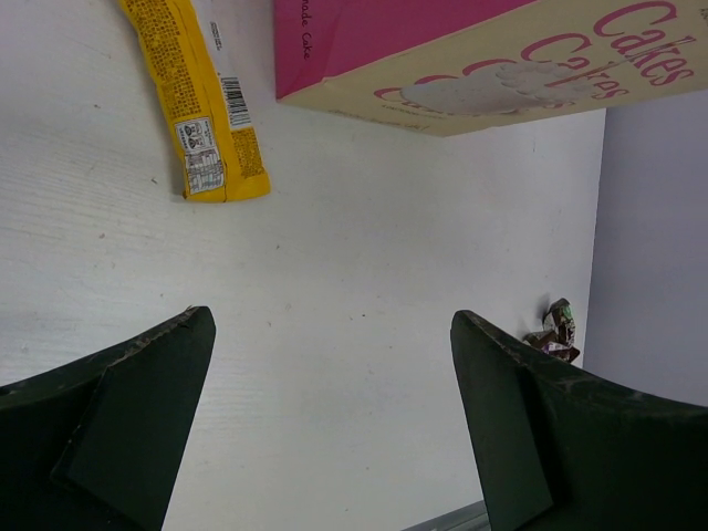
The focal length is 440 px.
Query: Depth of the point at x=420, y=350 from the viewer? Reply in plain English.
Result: From where the picture was taken, the point at x=420, y=350 is about 436 mm away.
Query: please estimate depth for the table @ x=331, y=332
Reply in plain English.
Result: From the lens, the table @ x=331, y=332 is about 354 mm away.
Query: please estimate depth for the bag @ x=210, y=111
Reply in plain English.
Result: The bag @ x=210, y=111 appears at a camera distance of 254 mm.
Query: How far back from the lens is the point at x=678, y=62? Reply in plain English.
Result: The z-distance from the camera to the point at x=678, y=62 is 233 mm.
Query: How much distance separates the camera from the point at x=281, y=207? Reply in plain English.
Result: From the viewpoint of this photo, the point at x=281, y=207 is 316 mm away.
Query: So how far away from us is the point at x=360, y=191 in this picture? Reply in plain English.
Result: From the viewpoint of this photo, the point at x=360, y=191 is 370 mm away.
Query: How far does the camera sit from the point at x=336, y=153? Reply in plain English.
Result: The point at x=336, y=153 lies at roughly 350 mm from the camera.
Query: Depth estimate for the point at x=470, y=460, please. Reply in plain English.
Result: The range from the camera to the point at x=470, y=460 is 510 mm.
